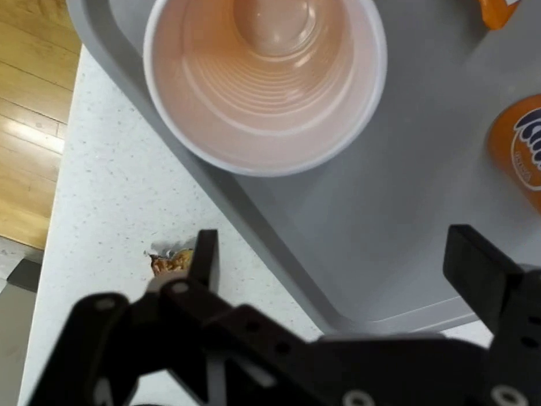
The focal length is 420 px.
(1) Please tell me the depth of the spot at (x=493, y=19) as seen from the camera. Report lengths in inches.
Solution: roughly 8.9 inches
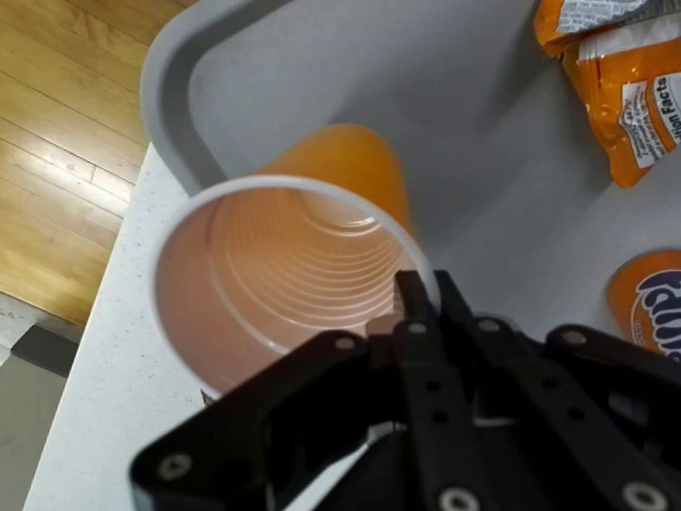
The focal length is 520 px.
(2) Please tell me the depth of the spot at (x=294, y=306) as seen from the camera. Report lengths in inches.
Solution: roughly 8.4 inches
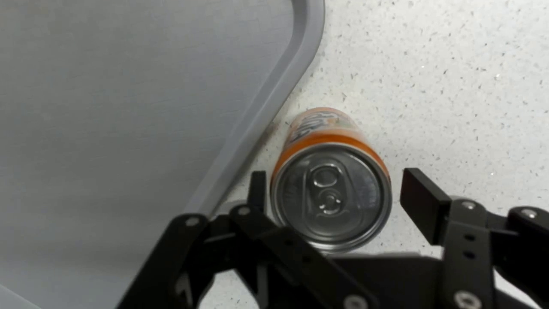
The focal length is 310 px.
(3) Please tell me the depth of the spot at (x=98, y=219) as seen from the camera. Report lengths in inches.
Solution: roughly 10.8 inches
